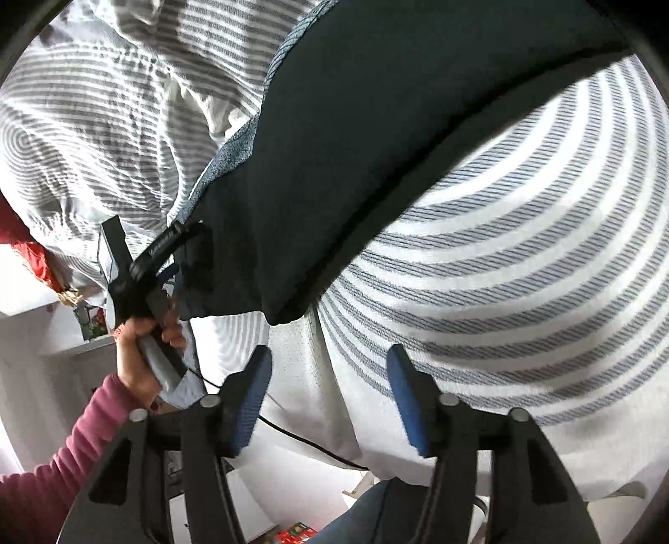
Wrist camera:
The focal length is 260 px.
Verify: point <498, 351> has smaller depth from the camera than point <402, 191>.
Answer: Yes
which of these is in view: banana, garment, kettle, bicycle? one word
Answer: Garment
What's the spatial distance between point <533, 164> and the striped bedding at <523, 260>?
Answer: Around 4.4 cm.
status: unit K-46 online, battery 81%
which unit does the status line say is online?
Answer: The unit online is K-46.
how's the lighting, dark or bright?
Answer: Bright and evenly lit
camera to the striped bedding at <523, 260> distance pls
Answer: The camera is 8.7 cm from the striped bedding at <523, 260>.
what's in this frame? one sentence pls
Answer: A wrist-camera view of a dark gripper over striped bedding and a black garment with a blue-grey patterned edge, with a hand in a pink sleeve holding another gripper device at the left.
